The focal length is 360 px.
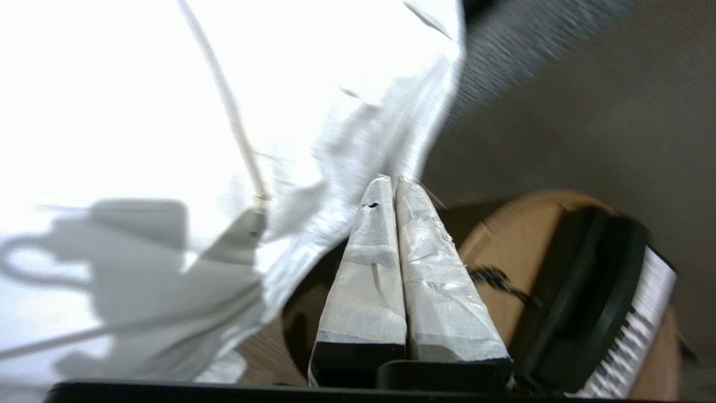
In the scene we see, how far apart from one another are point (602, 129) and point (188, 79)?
514 mm

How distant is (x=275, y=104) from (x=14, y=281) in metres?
0.19

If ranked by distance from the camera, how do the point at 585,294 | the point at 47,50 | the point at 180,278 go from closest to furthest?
the point at 47,50
the point at 180,278
the point at 585,294

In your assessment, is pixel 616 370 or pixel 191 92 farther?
pixel 616 370

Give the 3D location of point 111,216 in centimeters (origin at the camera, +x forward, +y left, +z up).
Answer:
(22.1, 15.2, -0.7)

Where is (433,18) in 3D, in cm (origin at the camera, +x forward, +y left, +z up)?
(23.8, -4.9, 12.2)

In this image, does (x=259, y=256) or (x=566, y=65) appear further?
(x=566, y=65)

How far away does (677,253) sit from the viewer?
23.28 inches

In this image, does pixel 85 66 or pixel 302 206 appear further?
pixel 302 206

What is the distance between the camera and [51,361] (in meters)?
0.23

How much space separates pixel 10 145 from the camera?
198 mm

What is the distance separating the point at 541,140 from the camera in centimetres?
57.0

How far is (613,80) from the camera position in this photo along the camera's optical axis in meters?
0.43

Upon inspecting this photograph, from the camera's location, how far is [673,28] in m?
0.35

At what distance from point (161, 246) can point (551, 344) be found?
1.222ft

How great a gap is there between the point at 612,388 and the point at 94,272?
50.6 centimetres

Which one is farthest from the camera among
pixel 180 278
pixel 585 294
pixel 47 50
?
pixel 585 294

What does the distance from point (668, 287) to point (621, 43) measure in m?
0.28

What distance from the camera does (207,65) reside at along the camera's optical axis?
0.22 meters

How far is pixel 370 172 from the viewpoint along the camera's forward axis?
0.30 metres

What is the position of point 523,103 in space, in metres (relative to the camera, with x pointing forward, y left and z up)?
(0.533, -0.242, 0.149)

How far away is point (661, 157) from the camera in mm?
473
